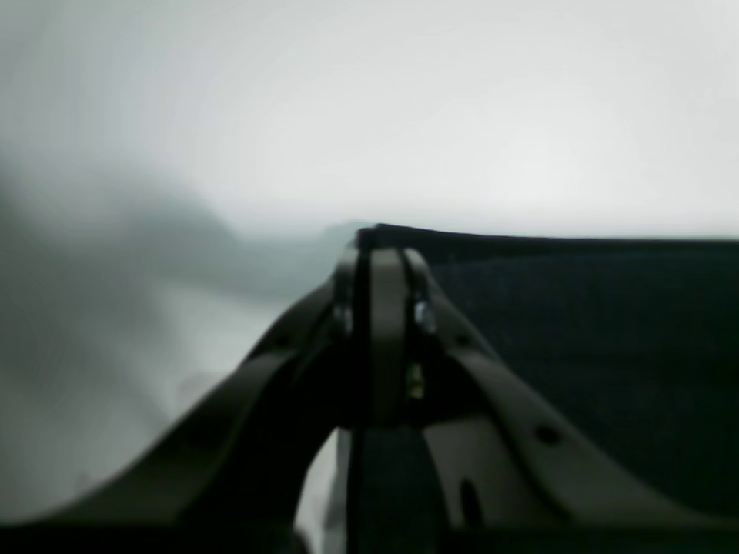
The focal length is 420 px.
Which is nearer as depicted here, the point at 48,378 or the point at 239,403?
the point at 239,403

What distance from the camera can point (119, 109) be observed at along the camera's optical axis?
23.5 centimetres

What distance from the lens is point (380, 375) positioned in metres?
0.099

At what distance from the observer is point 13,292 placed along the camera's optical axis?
9.77 inches

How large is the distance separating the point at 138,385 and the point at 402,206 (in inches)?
7.21

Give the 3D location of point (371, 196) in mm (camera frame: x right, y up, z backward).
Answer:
(1, 43, -224)

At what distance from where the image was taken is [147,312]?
9.48 inches

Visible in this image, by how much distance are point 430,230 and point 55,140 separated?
22.0 centimetres

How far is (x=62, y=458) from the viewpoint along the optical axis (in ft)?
0.820

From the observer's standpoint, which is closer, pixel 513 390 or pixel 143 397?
pixel 513 390

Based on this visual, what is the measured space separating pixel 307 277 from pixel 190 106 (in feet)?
0.373

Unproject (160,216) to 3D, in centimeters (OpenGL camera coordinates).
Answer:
(-11.8, 3.4, -23.7)

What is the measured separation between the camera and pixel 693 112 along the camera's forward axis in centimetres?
20.3

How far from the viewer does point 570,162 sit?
0.696 feet

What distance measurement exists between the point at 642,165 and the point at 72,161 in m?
0.308

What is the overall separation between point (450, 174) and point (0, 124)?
261 mm

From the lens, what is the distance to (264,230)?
0.231 meters

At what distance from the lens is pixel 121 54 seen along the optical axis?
0.233 m

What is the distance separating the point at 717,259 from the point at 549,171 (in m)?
0.083

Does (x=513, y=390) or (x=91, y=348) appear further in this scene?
(x=91, y=348)

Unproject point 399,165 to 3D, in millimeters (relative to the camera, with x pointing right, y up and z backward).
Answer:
(16, 59, -222)
